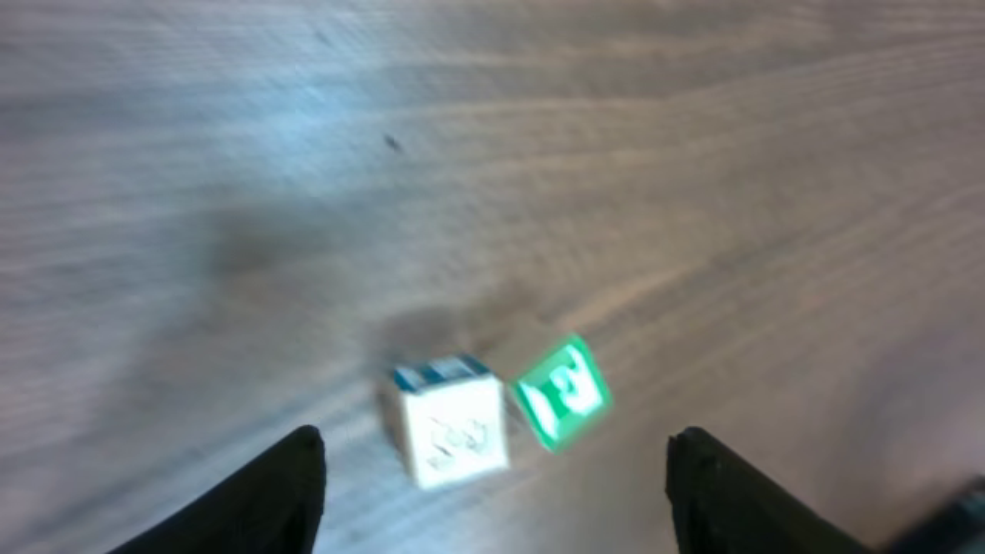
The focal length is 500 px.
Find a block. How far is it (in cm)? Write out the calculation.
Location: (542, 360)
Endpoints: (519, 404), (589, 354)
Size in the image = sqrt((589 - 519)**2 + (404 - 354)**2) = 86 px
True size ~ 2.9 cm
Depth = focal length * true size / size in the image = 500 * 2.9 / 86 = 16.9 cm
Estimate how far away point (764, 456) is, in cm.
25.6
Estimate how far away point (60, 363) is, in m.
0.14
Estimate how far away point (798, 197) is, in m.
0.25
